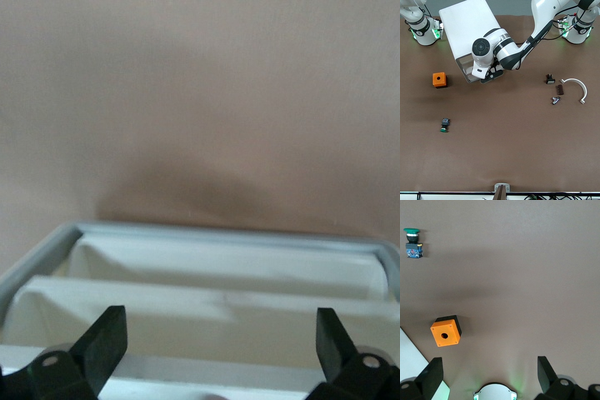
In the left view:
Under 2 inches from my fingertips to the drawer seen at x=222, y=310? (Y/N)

Y

